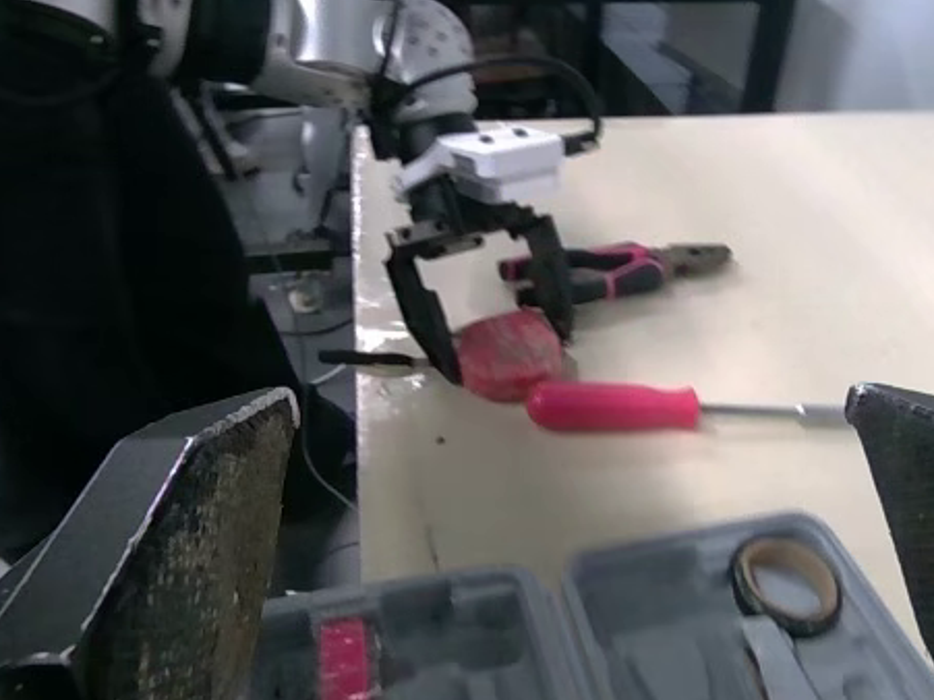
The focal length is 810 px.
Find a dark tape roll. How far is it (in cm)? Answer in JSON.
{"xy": [792, 556], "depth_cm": 33.1}
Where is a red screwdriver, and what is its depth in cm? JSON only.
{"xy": [585, 406], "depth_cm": 40.5}
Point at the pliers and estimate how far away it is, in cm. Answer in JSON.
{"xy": [622, 270], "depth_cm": 50.5}
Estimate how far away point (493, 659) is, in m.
0.29
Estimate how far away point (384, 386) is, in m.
0.43
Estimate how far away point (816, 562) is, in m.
0.33
